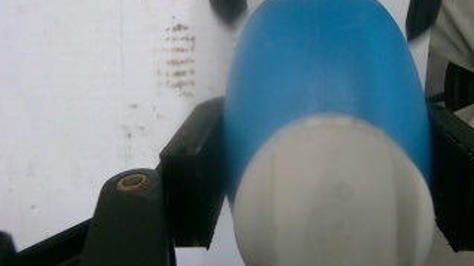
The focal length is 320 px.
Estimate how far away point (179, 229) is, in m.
0.08
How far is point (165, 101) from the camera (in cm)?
33.1
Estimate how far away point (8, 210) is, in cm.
36.8
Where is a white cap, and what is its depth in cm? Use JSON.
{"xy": [335, 211], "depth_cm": 5.8}
